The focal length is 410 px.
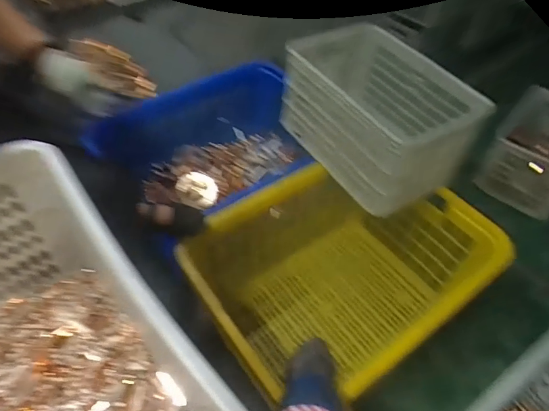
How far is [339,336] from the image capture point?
138.8 cm

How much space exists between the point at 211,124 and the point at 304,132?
527 millimetres

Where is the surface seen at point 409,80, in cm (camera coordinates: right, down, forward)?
(38.6, -35.9, 118.3)

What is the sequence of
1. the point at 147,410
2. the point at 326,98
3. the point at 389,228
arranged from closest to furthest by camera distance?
the point at 147,410 < the point at 326,98 < the point at 389,228

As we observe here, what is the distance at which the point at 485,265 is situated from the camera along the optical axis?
1.038m

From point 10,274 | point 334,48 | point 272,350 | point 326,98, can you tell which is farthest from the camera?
point 272,350

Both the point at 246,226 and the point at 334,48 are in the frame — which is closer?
the point at 334,48

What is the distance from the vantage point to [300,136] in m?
1.312

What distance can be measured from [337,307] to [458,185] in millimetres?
734

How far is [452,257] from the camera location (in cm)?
124.4

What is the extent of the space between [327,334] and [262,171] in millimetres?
616

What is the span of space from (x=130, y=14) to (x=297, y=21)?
52.07 inches

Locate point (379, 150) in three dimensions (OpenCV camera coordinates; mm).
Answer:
(250, -131, 982)

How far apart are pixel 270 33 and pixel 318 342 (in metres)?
2.075

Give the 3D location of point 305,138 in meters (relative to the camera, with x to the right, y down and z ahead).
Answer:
(0.096, -0.208, 1.292)

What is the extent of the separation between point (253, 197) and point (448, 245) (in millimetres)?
608

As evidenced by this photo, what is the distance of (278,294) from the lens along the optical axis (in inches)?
57.18

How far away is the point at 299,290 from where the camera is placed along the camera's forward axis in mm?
1489

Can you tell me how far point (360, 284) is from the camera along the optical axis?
150.8 centimetres

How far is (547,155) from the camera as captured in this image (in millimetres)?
1560

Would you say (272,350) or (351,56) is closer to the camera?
(351,56)

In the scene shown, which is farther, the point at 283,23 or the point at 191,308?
the point at 283,23

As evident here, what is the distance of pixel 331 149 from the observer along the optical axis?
1183 millimetres
